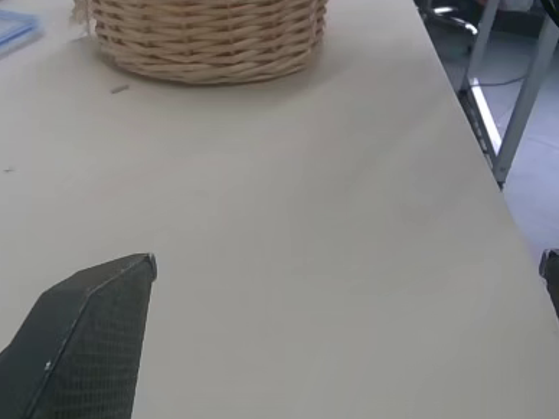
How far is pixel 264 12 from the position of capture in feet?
1.354

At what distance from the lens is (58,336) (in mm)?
67

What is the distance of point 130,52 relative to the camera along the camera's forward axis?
16.85 inches

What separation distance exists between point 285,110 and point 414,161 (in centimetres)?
10.2

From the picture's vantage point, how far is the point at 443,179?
35.9cm

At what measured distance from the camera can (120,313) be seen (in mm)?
85

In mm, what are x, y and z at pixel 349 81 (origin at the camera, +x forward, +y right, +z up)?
(463, 56, 104)

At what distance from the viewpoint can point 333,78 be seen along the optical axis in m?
0.466

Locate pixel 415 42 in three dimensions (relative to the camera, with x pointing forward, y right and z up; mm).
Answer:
(552, 131, 162)

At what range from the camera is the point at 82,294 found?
0.248 ft

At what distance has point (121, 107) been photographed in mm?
401

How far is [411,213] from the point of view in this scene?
1.064 ft

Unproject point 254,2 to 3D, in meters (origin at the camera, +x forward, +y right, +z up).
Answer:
(0.405, -0.018, 0.146)

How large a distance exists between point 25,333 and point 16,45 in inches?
19.15

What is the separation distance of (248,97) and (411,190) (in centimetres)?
15.0
